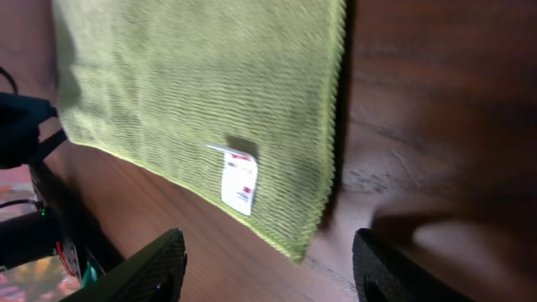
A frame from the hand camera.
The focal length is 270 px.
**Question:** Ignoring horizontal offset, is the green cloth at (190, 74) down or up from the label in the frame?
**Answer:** up

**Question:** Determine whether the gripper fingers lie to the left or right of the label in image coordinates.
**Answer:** right

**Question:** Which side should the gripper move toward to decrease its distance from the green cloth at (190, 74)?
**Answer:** left

